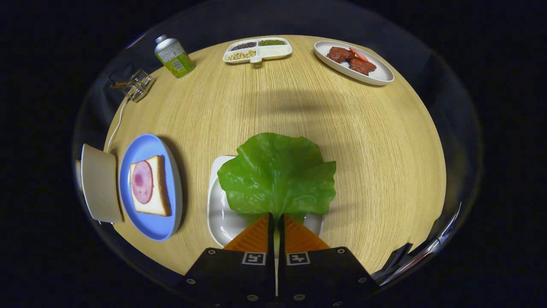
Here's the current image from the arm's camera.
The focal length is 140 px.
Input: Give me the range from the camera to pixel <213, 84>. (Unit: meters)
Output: I'd estimate 0.217 m.
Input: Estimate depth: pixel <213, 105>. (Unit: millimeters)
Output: Maybe 204 mm.
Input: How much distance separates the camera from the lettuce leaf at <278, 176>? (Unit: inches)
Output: The depth is 5.7 in.
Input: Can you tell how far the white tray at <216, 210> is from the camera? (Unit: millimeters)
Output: It's about 156 mm away.
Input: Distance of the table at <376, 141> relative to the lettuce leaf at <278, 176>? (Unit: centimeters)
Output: My estimate is 15.9 cm.
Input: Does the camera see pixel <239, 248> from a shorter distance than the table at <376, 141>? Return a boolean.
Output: True
